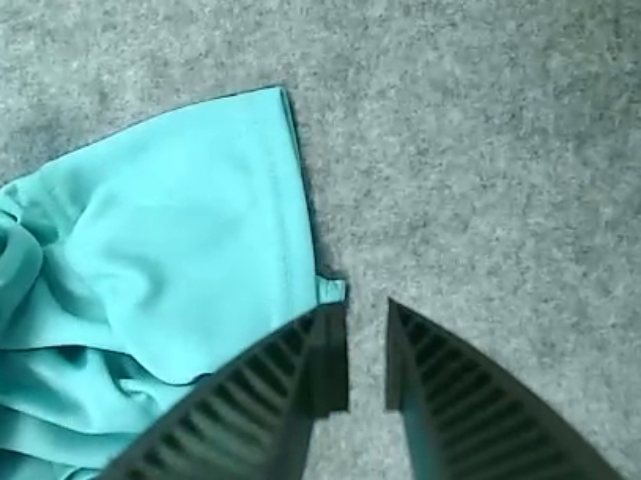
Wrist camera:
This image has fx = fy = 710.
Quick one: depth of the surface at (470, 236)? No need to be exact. 26cm
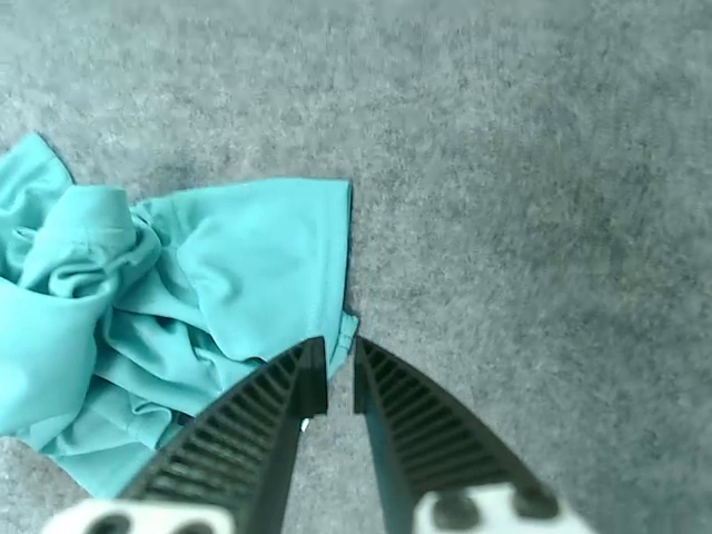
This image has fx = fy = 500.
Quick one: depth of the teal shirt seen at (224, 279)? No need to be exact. 26cm
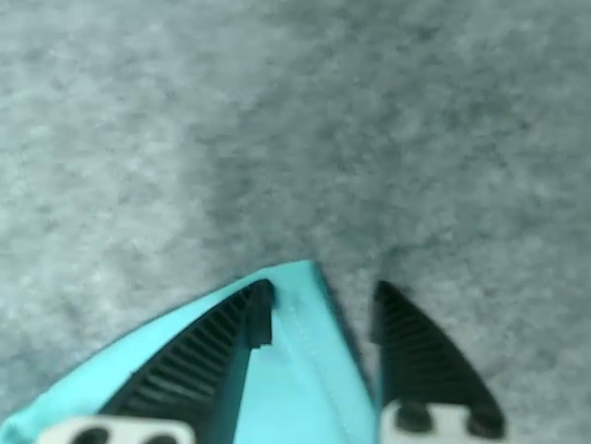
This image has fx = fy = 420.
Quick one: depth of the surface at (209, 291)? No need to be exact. 12cm
